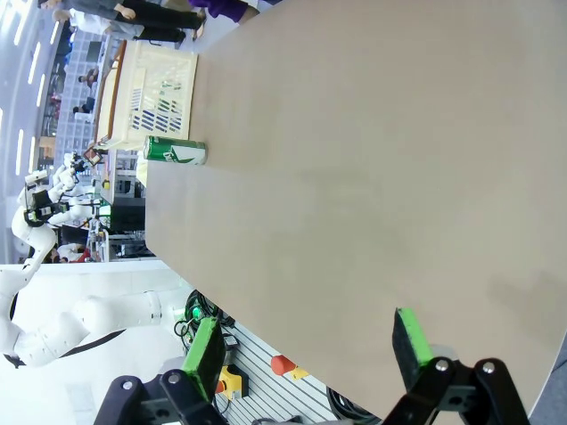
Pixel <251, 402> is how far from the camera? 0.73 meters
Work out how much farther pixel <186, 112> lies from the camera than pixel <445, 228> does. 0.46 meters
What's the camera's distance to pixel <353, 216>? 0.35 meters
At what distance from the camera does pixel <328, 238> appear? 0.38 meters
Would you say pixel <259, 411> lies more than 0.45 meters from where the camera is? Yes or no? yes
Can you tell how far pixel <535, 299> is from the camera? 0.19 meters
